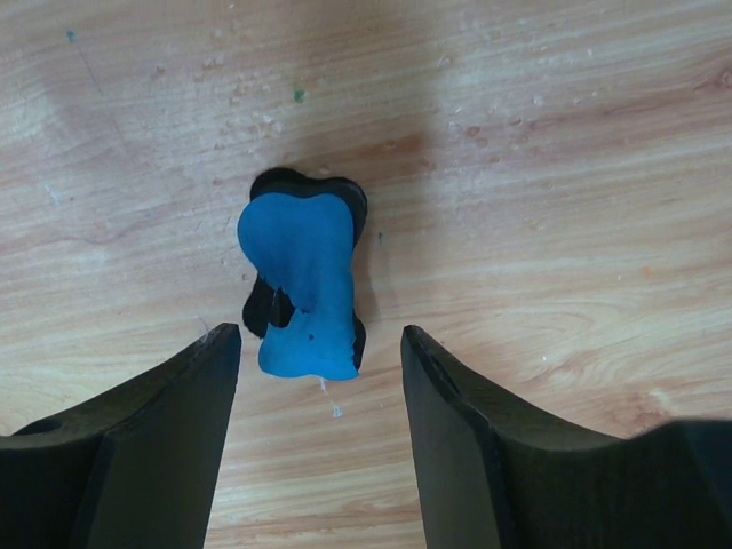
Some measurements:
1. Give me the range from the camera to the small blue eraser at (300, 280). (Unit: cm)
15.1 centimetres
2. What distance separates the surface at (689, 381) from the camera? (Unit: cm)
20.7 centimetres
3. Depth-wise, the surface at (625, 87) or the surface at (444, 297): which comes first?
the surface at (625, 87)
